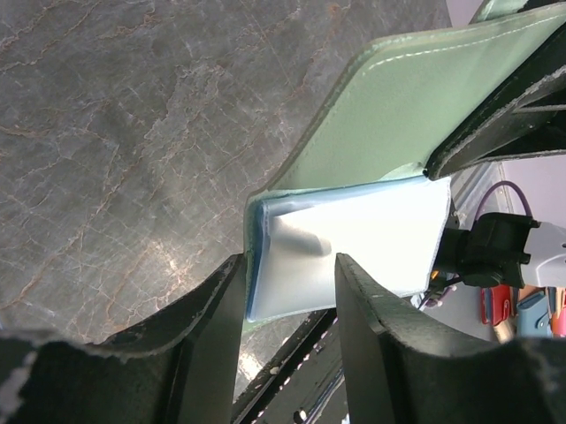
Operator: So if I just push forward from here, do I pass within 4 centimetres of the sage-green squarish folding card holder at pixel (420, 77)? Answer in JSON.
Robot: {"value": false}
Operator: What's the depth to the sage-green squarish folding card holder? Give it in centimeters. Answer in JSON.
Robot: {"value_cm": 9.7}
